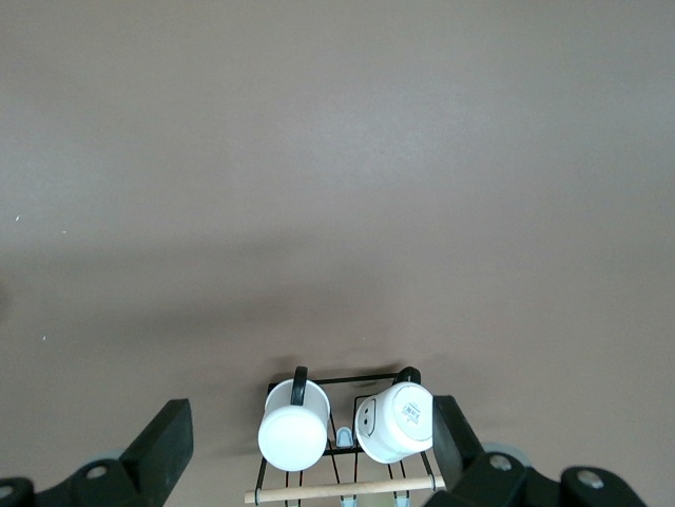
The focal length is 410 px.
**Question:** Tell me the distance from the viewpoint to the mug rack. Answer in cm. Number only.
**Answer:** 54.5

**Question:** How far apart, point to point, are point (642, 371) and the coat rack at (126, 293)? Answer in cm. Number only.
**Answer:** No coat rack in this image.

